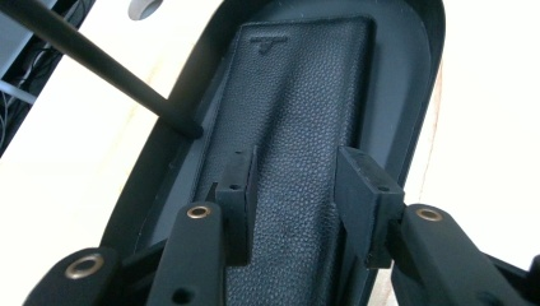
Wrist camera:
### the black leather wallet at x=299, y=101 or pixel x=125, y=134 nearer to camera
black leather wallet at x=299, y=101

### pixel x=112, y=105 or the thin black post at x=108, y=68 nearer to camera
thin black post at x=108, y=68

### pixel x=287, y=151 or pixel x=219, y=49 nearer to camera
pixel x=287, y=151

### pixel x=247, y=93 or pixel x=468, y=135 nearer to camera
pixel x=468, y=135

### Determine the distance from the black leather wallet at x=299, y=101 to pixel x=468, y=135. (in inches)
3.8

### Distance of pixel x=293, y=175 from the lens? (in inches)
6.1

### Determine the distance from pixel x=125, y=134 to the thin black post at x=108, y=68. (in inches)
4.6

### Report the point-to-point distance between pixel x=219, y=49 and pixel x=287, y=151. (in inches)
4.3

